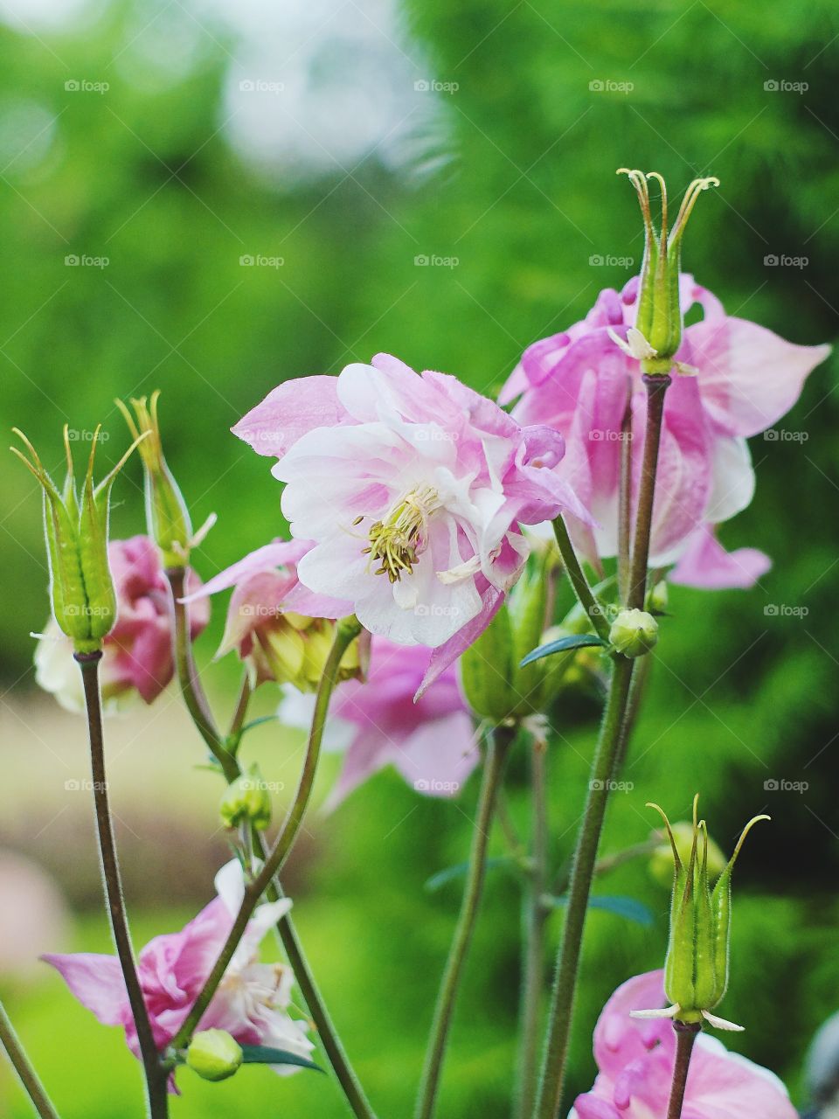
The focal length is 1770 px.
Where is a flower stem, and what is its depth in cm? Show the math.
Position in the image: (286, 832)
Edge pixels: (182, 1047), (356, 622)
Size in pixels = sqrt((356 - 182)^2 + (1047 - 622)^2) = 459 px
Real size: about 6.5 cm
Depth = focal length * real size / size in pixels = 1770 * 6.5 / 459 = 25.1 cm
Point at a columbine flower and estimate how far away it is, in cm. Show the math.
Position in the image: (408, 492)
Edge pixels: (271, 395), (516, 573)
Size in pixels = sqrt((516 - 271)^2 + (573 - 395)^2) = 303 px
Real size: about 4.1 cm
Depth = focal length * real size / size in pixels = 1770 * 4.1 / 303 = 24.0 cm
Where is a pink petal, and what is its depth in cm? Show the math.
Position in the image: (291, 414)
Edge pixels: (240, 439), (336, 392)
Size in pixels = sqrt((336 - 240)^2 + (439 - 392)^2) = 107 px
Real size: about 1.5 cm
Depth = focal length * real size / size in pixels = 1770 * 1.5 / 107 = 24.8 cm
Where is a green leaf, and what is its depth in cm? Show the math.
Position in the image: (612, 907)
Edge pixels: (546, 898), (651, 913)
Size in pixels = sqrt((651 - 546)^2 + (913 - 898)^2) = 106 px
Real size: about 1.8 cm
Depth = focal length * real size / size in pixels = 1770 * 1.8 / 106 = 30.1 cm
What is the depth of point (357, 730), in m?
0.32
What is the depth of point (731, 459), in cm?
28.0
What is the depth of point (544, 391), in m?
0.27
